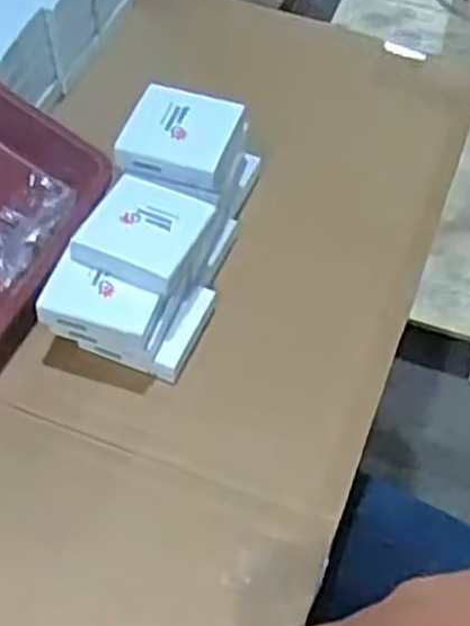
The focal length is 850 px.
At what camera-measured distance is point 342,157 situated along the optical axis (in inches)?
40.34

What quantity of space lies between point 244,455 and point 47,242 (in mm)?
243

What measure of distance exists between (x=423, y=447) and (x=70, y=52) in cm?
98.7

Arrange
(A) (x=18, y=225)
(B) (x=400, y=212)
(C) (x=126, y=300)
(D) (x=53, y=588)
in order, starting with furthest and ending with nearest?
(B) (x=400, y=212), (A) (x=18, y=225), (C) (x=126, y=300), (D) (x=53, y=588)

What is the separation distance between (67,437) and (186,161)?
0.759 feet

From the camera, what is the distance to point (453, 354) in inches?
59.73

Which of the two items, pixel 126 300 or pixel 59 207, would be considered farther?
pixel 59 207

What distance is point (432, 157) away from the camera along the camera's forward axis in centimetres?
101.6

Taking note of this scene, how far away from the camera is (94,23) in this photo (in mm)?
846

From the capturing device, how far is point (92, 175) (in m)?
0.739

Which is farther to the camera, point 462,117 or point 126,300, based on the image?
point 462,117

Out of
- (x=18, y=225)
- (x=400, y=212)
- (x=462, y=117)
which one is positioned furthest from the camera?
(x=400, y=212)

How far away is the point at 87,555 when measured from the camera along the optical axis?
0.573m

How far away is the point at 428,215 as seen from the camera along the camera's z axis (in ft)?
3.607

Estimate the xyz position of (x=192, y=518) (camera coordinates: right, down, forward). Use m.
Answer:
(-0.030, 0.145, 0.597)

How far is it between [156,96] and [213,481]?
12.30 inches

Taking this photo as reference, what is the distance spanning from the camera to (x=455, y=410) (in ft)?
5.039

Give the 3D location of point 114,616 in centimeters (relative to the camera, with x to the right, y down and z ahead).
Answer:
(-8.2, 20.7, 57.0)

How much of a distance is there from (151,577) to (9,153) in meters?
0.391

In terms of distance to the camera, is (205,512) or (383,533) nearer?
(205,512)

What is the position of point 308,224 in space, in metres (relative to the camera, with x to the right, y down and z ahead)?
(0.093, -0.113, 1.112)

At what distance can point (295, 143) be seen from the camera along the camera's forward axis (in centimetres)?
101.6

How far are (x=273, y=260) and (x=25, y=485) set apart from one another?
2.065 feet
